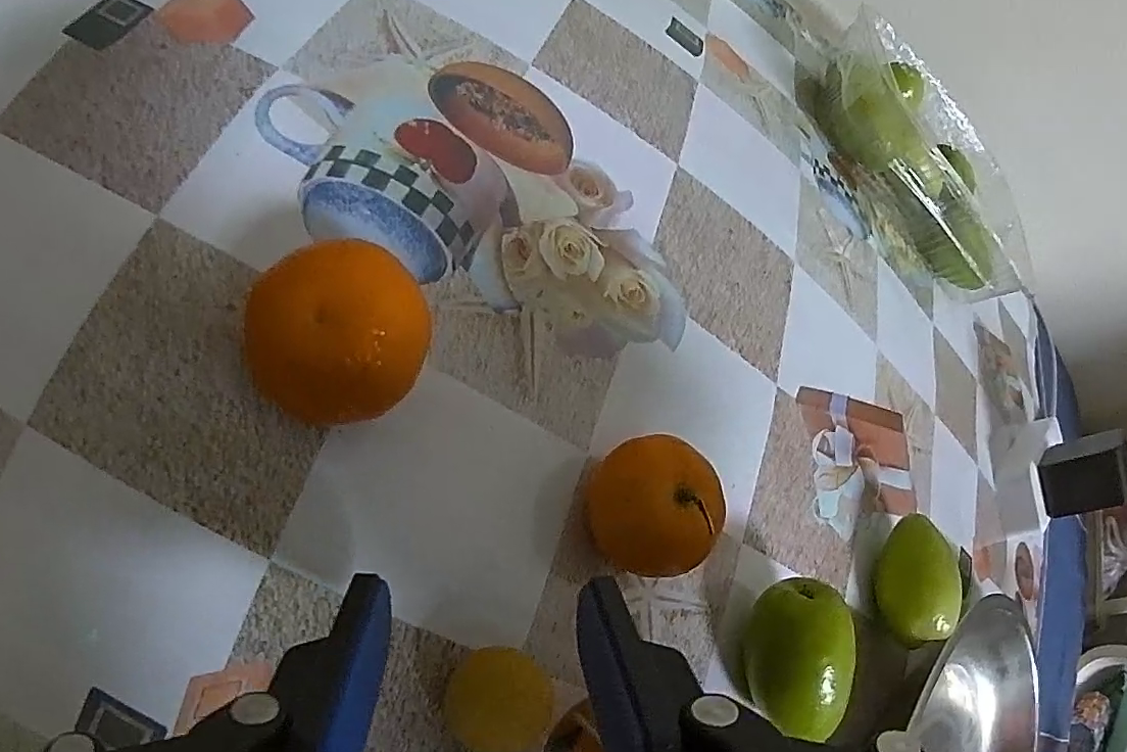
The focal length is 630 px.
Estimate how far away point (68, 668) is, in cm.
10.8
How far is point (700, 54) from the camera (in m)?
0.246
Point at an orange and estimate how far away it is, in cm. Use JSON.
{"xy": [339, 322], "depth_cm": 11.7}
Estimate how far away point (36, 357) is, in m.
0.119
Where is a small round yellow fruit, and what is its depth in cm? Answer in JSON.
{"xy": [497, 700], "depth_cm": 12.7}
